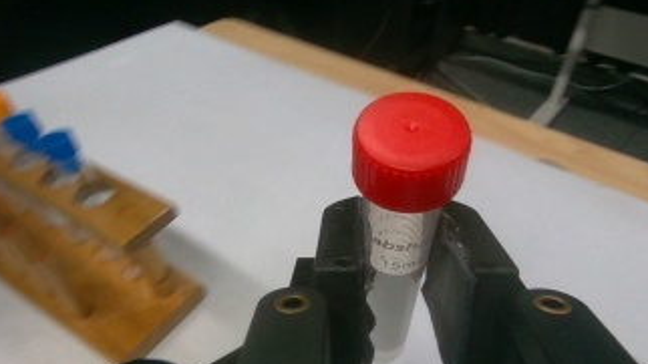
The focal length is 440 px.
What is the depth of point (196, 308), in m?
0.292
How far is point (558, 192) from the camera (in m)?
0.392
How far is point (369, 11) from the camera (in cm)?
152.5
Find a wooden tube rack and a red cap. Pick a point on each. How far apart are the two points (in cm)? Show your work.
Wooden tube rack: pixel (71, 250), depth ≈ 30.4 cm
Red cap: pixel (411, 127), depth ≈ 6.8 cm
Offset across the image ≈ 21.0 cm
Depth offset = 30.4 − 6.8 = 23.6 cm
Distance = √(offset across the image² + depth offset²) = √(21.0² + 23.6²) = 31.6 cm
